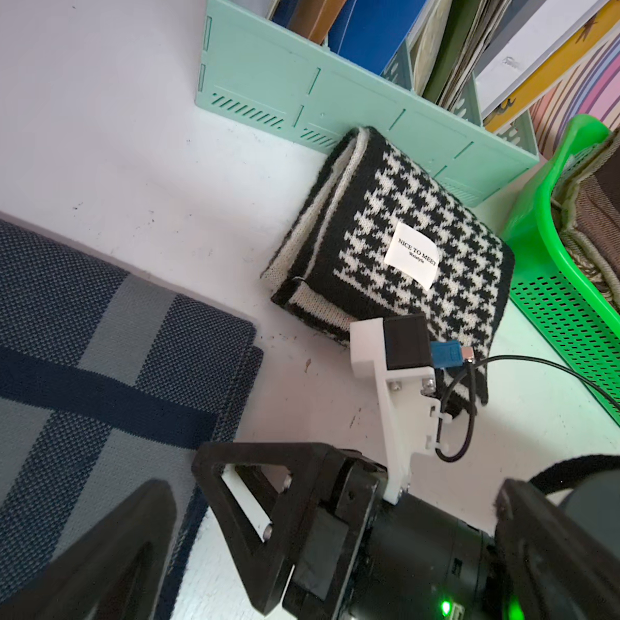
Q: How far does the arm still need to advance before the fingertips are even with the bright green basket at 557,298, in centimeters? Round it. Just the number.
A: 26
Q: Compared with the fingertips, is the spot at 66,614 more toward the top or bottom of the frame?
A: bottom
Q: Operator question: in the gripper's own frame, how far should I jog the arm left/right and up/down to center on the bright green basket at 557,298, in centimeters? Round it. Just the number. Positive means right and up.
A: (+23, -7)
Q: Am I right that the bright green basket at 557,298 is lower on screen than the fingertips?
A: no
